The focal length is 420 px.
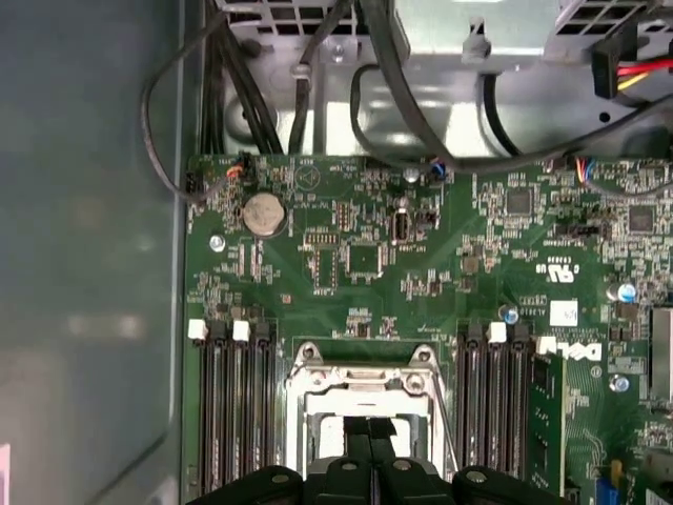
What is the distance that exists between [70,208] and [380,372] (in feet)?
0.463

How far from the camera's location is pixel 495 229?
20.0cm

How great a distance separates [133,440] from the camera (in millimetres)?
164

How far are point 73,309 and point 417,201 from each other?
0.488 ft

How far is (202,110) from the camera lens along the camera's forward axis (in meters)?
0.218

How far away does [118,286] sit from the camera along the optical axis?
0.506 ft

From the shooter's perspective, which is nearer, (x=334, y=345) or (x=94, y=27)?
(x=94, y=27)

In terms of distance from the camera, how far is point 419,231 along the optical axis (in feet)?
0.660

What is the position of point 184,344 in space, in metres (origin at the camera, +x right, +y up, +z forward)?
(-0.075, -0.042, 0.204)

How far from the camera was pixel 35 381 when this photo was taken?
0.372 ft

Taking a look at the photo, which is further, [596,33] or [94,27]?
[596,33]

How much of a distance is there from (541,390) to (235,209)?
163 mm

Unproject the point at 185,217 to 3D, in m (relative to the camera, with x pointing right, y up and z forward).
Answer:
(-0.076, 0.020, 0.208)

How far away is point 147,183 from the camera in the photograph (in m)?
0.174

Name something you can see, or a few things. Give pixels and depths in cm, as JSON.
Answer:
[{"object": "cpu", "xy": [321, 422], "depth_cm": 19.4}]

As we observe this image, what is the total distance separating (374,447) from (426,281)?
3.82 inches

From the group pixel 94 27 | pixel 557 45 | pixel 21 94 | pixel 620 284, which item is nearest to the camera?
pixel 21 94

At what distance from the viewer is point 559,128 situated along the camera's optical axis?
21.3cm
